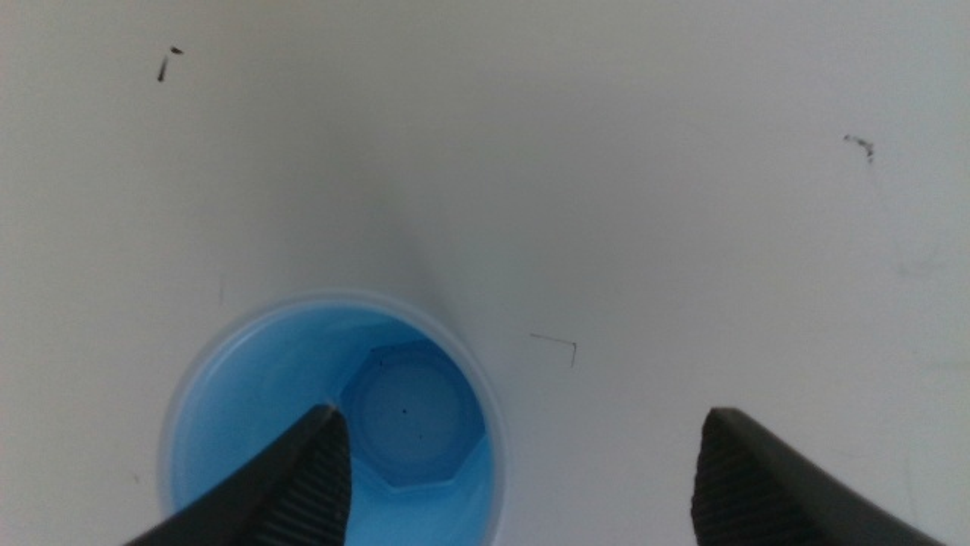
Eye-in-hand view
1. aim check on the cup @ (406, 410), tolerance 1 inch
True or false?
false
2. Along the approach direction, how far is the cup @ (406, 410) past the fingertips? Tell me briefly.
Around 3.3 inches forward.
